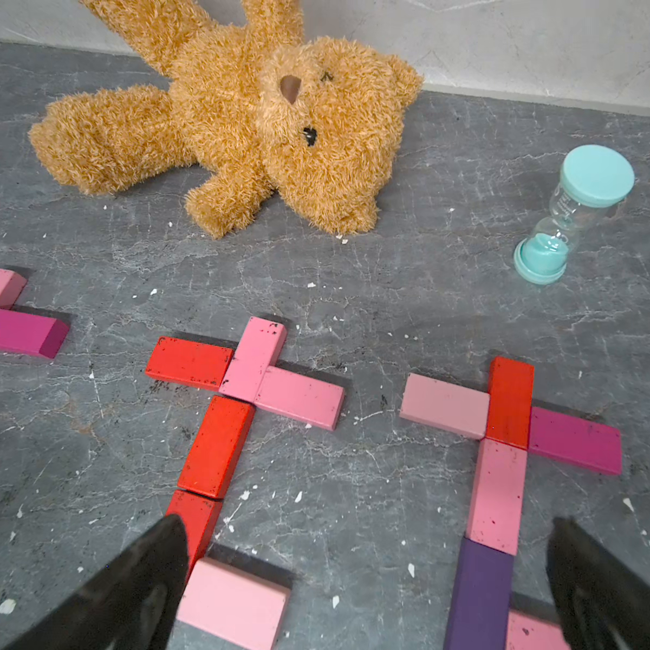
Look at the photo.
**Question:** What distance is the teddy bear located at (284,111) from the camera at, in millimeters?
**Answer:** 265mm

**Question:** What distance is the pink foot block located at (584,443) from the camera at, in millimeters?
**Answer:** 248mm

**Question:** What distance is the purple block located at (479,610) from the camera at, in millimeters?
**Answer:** 211mm

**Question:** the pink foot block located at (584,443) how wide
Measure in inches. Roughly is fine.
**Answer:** 1in

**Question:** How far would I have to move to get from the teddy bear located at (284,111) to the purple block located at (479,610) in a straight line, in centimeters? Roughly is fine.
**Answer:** 33cm

